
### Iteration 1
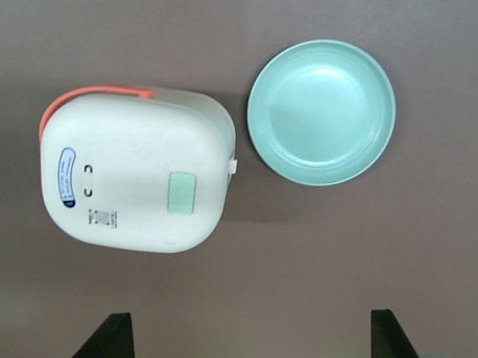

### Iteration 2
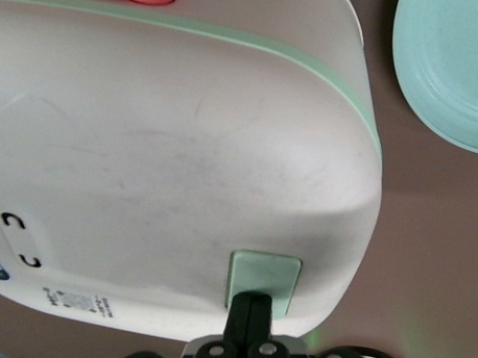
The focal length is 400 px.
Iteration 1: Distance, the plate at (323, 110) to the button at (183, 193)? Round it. My estimate is 25 centimeters.
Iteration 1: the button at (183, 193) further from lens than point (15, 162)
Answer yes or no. no
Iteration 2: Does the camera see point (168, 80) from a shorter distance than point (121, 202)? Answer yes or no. yes
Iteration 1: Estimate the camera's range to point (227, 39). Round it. 54 centimeters.
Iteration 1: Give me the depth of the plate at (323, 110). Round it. The camera is 55 centimeters from the plate at (323, 110).
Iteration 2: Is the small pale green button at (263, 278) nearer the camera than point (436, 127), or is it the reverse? Going with the small pale green button at (263, 278).
